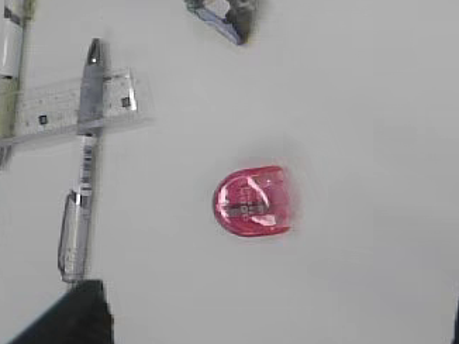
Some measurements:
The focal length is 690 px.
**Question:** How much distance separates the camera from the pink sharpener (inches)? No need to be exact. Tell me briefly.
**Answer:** About 14 inches from the camera.

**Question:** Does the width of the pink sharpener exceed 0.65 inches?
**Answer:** Yes

